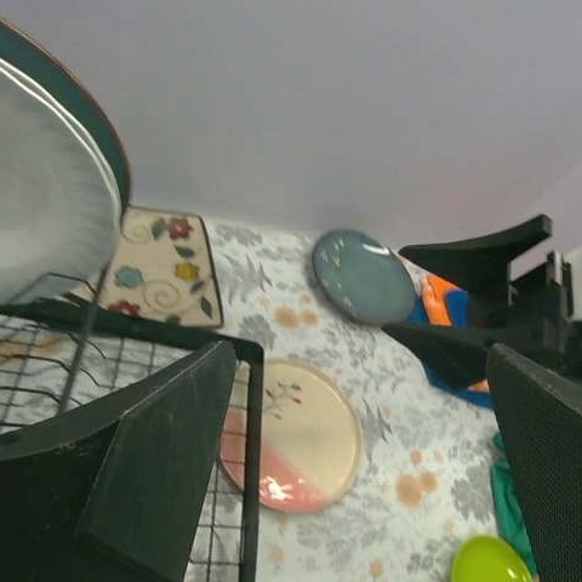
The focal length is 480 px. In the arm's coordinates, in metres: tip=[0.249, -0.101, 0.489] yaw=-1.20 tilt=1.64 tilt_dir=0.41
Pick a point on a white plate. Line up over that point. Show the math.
White plate: at (51, 203)
Spot straight below the gripper: below the image
Offset right in the image ≈ -0.147 m
Offset up in the image ≈ 0.168 m
Image right, in the arm's axes = (cos(yaw), sin(yaw)) = (cos(-1.20), sin(-1.20)) = (0.362, -0.932)
Image up, in the arm's axes = (-sin(yaw), cos(yaw)) = (0.932, 0.362)
Move = offset right × image right + offset up × image up = -0.147 × (0.362, -0.932) + 0.168 × (0.932, 0.362) = (0.103, 0.198) m
Goal = tip + move = (0.249, -0.101) + (0.103, 0.198) = (0.352, 0.097) m
Distance to move = √(0.103² + 0.198²) = 0.223 m
Already lined up (within 0.02 m)? 0.223 ≥ 0.02, so no
